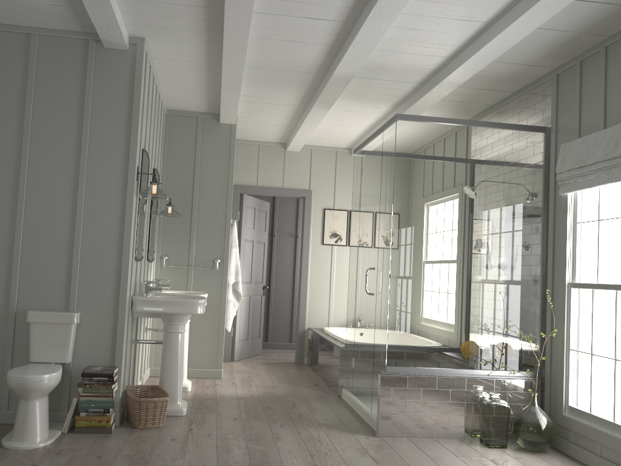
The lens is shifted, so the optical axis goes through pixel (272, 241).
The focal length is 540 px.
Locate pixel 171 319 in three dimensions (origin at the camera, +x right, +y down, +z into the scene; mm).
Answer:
(-781, 602, 4138)

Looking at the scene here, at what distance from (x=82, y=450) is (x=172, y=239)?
8.84 ft

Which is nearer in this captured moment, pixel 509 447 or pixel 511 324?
pixel 509 447

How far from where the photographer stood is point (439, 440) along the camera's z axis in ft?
12.6

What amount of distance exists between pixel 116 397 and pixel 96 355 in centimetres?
32

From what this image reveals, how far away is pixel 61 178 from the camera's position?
3.80 meters

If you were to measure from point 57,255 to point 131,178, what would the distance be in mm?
748

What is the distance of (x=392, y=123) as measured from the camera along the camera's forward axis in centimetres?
407

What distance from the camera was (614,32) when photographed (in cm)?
343

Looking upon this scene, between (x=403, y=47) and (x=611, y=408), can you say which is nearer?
(x=611, y=408)

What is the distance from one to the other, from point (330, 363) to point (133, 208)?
2.69 meters

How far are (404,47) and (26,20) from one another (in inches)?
104

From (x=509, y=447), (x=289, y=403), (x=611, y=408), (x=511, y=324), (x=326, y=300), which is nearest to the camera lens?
(x=611, y=408)

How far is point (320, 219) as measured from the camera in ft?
22.4

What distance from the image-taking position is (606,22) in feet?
10.8

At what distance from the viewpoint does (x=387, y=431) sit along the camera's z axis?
3823mm

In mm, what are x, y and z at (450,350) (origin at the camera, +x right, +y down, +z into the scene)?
(1306, 803, 3951)

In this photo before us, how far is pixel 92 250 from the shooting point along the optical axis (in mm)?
3794

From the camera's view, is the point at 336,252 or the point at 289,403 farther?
the point at 336,252

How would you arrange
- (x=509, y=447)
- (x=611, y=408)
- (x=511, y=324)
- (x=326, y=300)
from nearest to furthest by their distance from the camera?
(x=611, y=408) → (x=509, y=447) → (x=511, y=324) → (x=326, y=300)

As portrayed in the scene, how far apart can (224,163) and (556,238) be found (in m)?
3.24

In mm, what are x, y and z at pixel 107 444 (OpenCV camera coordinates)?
(-1043, 1273, 3363)

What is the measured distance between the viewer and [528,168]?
13.4ft
